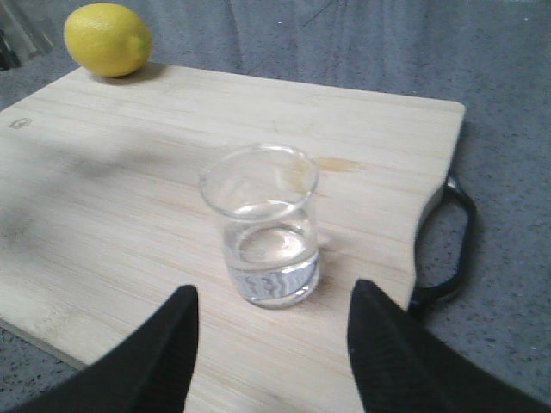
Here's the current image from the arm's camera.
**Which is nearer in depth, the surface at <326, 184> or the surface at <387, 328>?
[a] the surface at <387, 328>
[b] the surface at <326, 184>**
a

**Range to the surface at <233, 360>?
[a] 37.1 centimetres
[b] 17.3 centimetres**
b

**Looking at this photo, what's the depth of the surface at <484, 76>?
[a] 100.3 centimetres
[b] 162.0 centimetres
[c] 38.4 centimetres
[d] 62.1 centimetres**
c

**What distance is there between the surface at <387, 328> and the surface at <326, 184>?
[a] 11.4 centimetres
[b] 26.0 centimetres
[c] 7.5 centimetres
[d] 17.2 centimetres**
d

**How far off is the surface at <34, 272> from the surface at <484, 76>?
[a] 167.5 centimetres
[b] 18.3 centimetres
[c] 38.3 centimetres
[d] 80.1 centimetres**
c

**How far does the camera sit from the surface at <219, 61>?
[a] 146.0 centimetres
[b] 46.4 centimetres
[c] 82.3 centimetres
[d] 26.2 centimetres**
b

